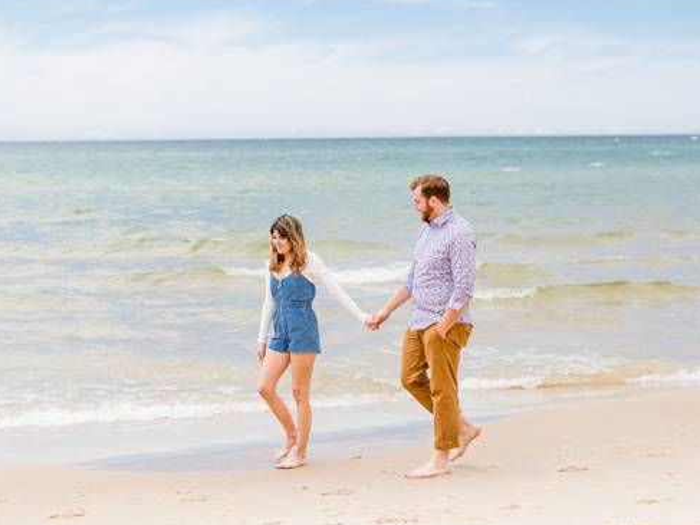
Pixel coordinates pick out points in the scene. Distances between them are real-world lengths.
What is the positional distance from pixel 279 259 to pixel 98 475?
2.22 metres

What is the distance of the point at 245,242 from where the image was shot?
1024 inches

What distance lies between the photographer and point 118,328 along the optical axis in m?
14.6

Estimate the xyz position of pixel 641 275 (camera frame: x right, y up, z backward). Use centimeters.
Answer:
(567, -25, -1970)

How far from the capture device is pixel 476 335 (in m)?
14.0

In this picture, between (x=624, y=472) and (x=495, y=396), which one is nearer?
(x=624, y=472)

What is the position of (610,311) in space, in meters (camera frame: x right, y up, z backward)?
(4.05, -0.76, -15.79)

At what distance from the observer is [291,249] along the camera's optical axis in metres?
7.28

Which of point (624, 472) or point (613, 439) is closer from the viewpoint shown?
point (624, 472)

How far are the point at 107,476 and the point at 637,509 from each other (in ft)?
13.1

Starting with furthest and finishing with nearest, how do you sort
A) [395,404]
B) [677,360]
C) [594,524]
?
1. [677,360]
2. [395,404]
3. [594,524]

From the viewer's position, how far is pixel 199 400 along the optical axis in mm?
10656

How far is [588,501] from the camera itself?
612 cm

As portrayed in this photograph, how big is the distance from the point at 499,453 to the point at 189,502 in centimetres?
257

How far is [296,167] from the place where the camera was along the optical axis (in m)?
78.3

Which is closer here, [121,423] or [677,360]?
[121,423]

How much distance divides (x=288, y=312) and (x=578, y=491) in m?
2.38

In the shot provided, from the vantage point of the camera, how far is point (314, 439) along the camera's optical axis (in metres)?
8.90

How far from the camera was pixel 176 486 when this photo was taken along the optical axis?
7272 mm

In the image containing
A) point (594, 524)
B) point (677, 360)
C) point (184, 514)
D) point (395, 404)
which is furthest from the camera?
point (677, 360)

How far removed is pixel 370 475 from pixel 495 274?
42.2 ft

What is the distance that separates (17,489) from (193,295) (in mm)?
10394

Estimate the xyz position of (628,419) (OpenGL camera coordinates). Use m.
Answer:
(2.55, -1.43, -9.30)
